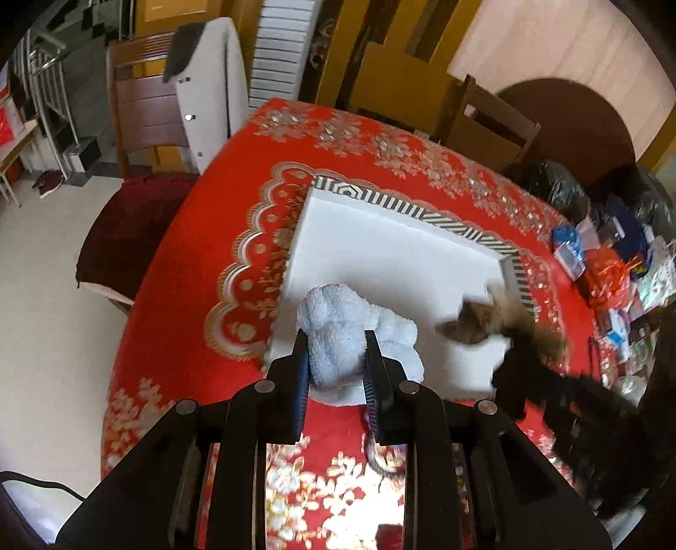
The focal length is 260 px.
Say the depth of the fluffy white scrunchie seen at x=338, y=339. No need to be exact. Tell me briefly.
Roughly 108 mm from the viewpoint.
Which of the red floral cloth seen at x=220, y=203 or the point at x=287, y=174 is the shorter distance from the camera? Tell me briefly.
The red floral cloth seen at x=220, y=203, I think.
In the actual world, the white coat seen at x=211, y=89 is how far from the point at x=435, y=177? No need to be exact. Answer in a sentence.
It's about 619 mm.
